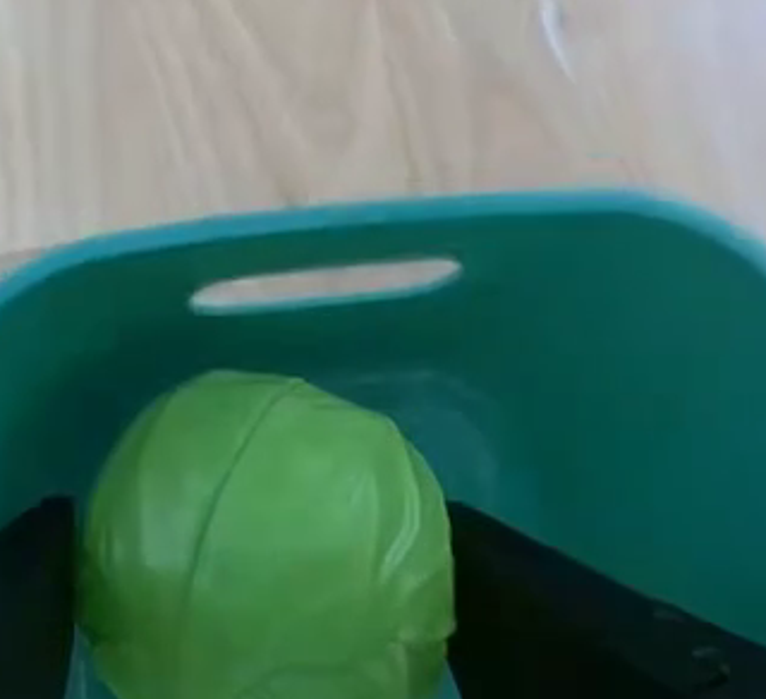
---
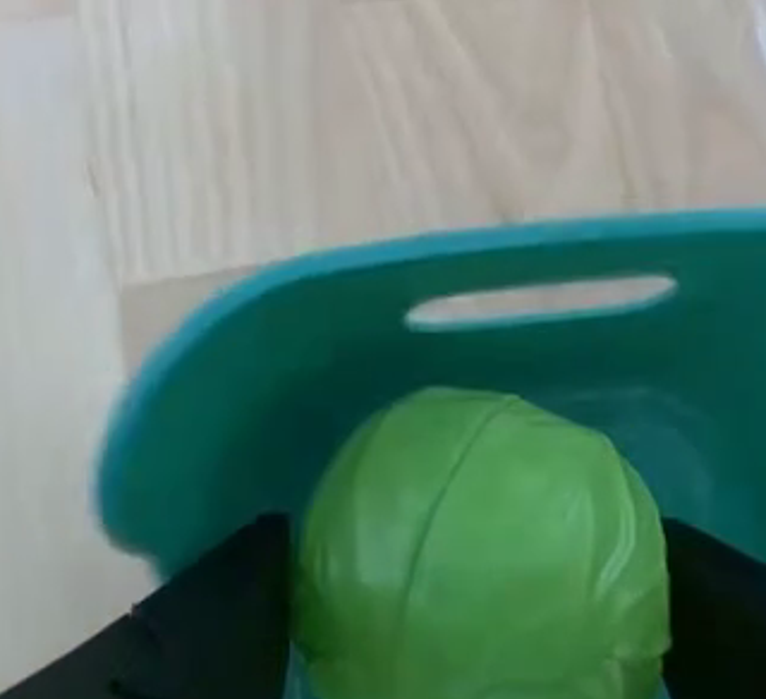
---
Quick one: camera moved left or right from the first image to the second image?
left

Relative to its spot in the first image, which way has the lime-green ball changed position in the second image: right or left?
right

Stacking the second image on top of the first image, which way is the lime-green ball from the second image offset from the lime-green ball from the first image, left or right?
right

